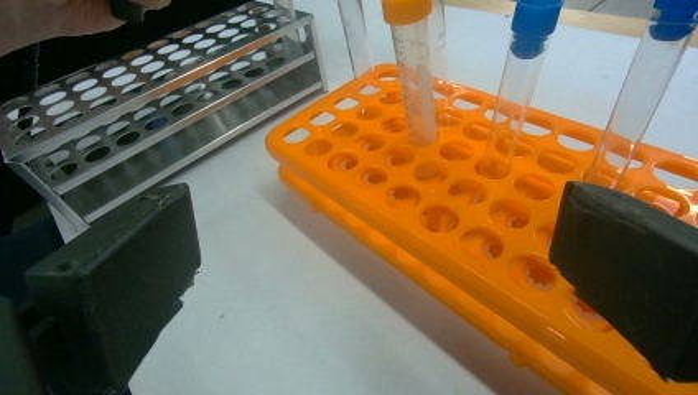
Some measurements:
If I'm looking through this camera, how far away is pixel 140,246? 67 mm
If I'm looking through this camera, how far away is the metal rack @ 148,99? 251 mm
If I'm looking through this camera, how far away is pixel 642,244? 64 mm
If I'm looking through this camera, how far away is the orange rack @ 460,214? 166 mm
If I'm looking through this camera, how far away is pixel 79,252? 58 mm
